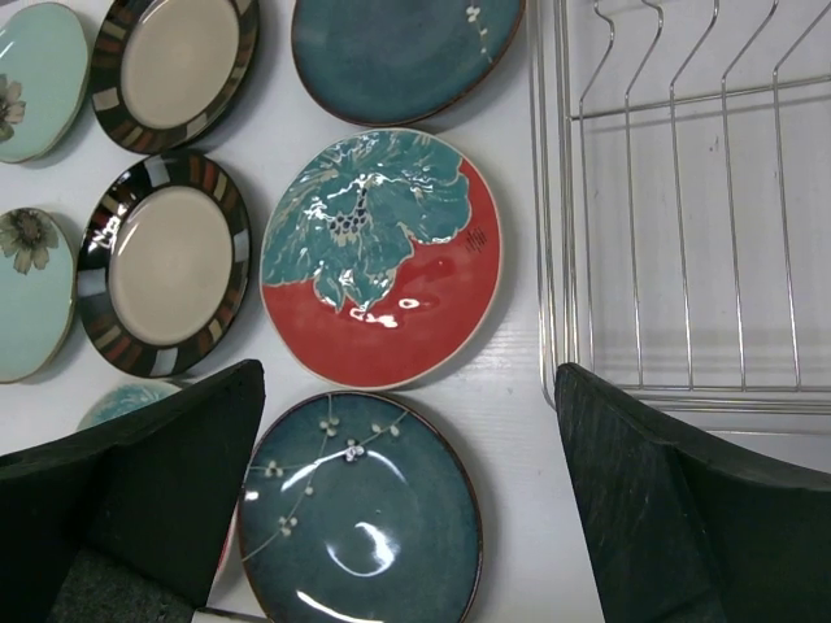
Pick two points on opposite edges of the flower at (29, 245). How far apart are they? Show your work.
Real size: about 7.0 cm
Endpoints: (29, 209), (29, 270)
Apparent size = 270 - 209 = 61 px
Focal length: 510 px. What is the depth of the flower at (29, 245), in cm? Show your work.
Depth = focal length * real size / apparent size = 510 * 7.0 / 61 = 58.5 cm
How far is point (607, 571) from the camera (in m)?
0.11
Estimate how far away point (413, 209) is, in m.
0.42
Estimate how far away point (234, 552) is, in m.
0.45
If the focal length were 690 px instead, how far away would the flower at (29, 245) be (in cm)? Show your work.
Depth = focal length * real size / apparent size = 690 * 7.0 / 61 = 79.2 cm
